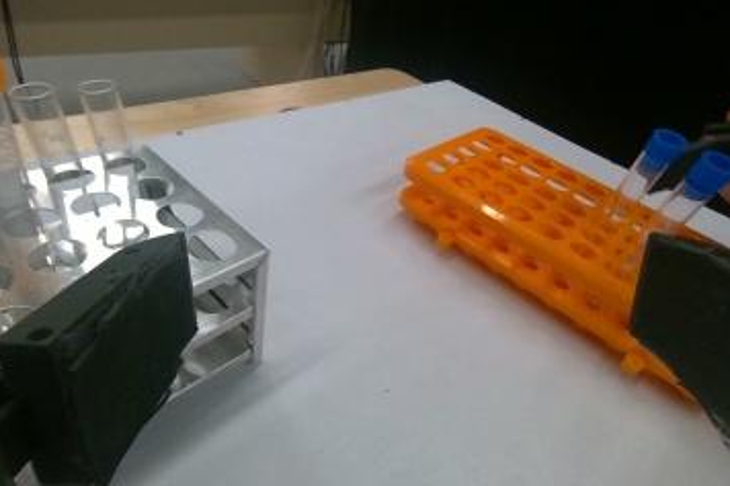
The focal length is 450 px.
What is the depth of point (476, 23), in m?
1.261
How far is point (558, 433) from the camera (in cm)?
22.7
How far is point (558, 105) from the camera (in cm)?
114.2
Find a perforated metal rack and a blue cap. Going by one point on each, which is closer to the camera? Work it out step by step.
Perforated metal rack: pixel (5, 265), depth ≈ 15.1 cm
Blue cap: pixel (665, 146), depth ≈ 22.4 cm
Comparison: 15.1 < 22.4
Closer: perforated metal rack
